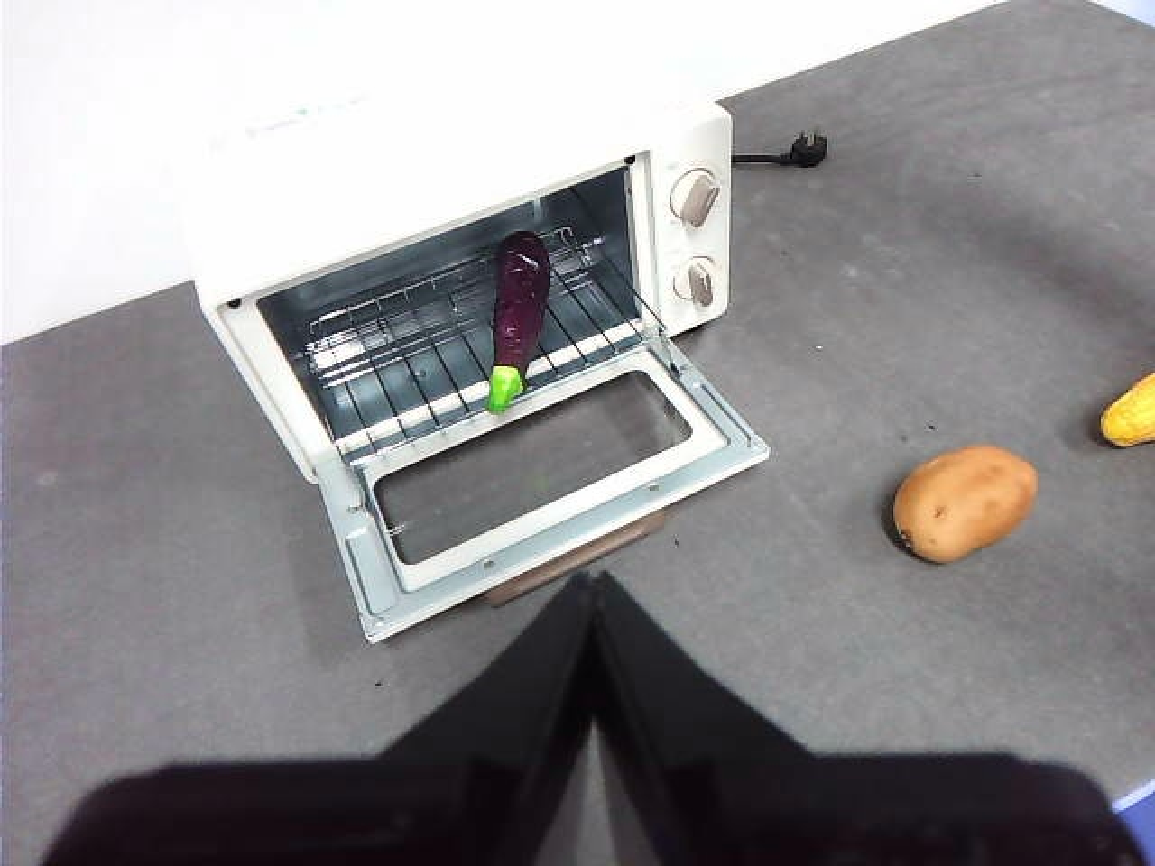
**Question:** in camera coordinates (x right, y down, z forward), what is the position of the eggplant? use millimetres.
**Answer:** (-51, -86, 578)

